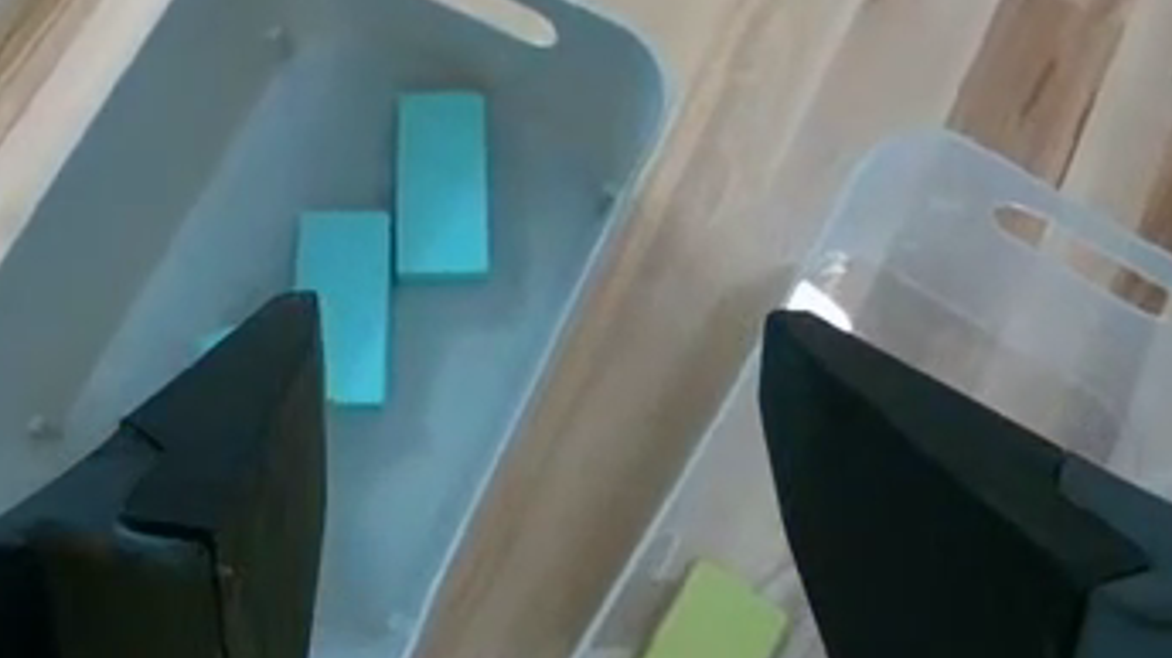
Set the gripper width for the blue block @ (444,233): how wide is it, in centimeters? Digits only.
2.9
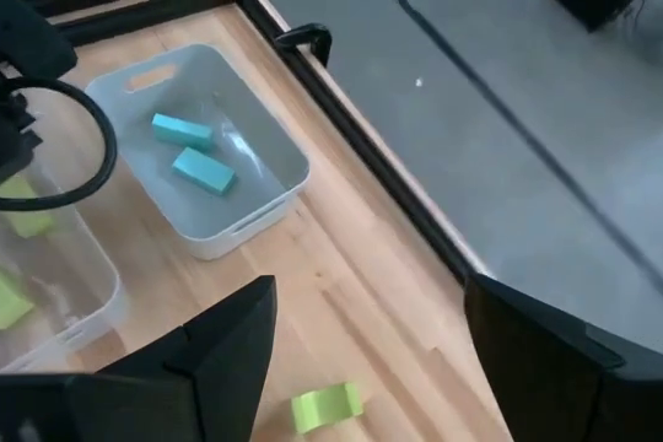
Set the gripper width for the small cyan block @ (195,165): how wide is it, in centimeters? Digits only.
3.3
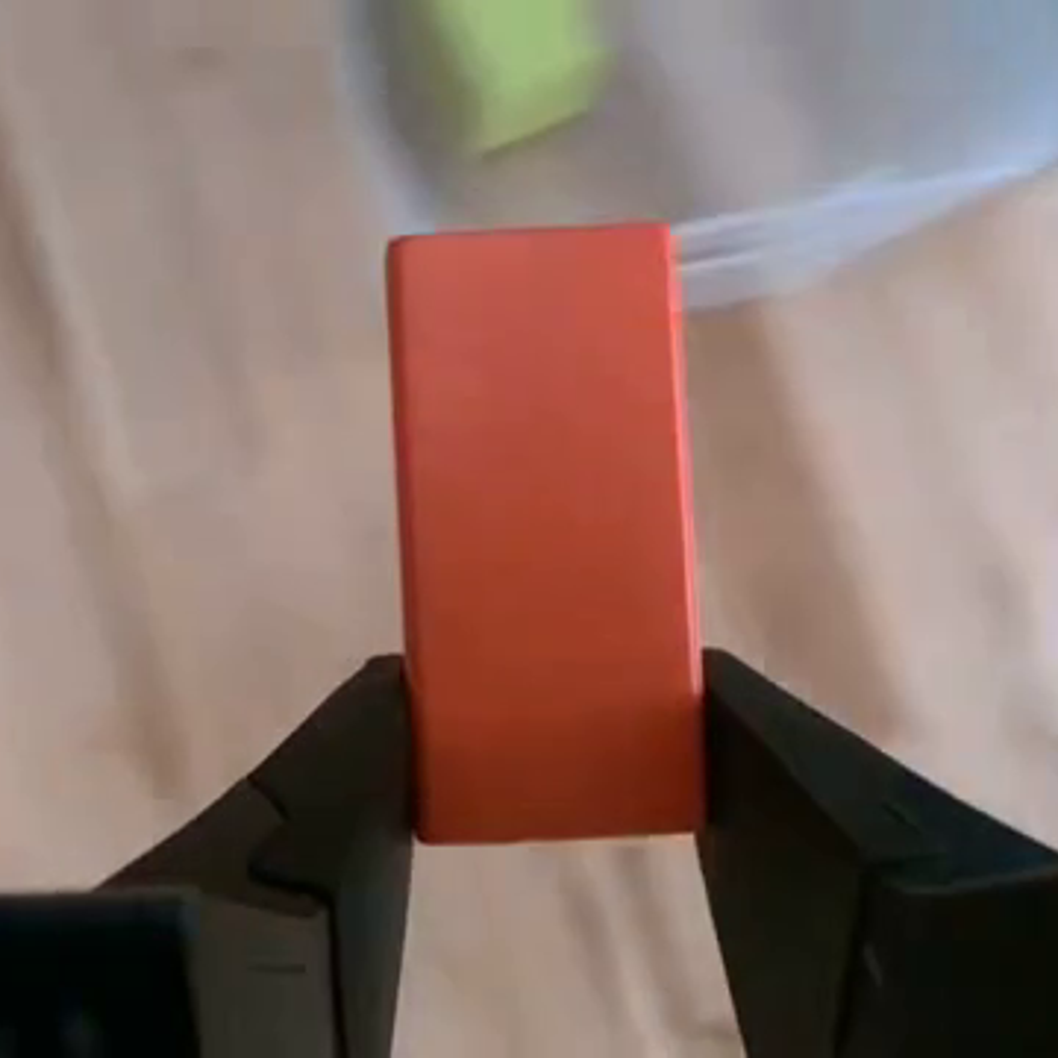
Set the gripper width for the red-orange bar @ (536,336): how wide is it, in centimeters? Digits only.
2.8
